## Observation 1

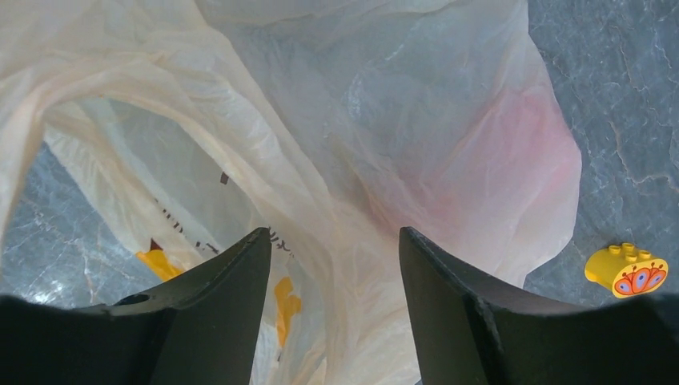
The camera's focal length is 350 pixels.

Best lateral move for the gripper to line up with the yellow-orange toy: right.
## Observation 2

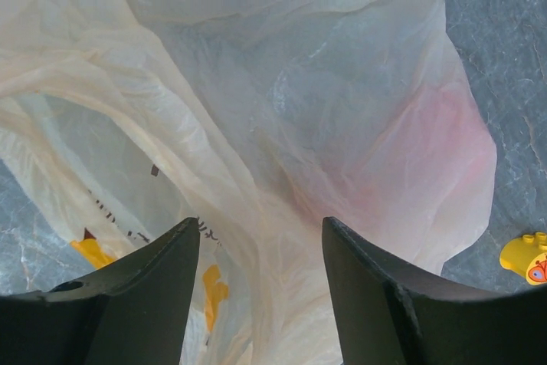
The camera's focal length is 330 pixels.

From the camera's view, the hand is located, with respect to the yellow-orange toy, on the left.
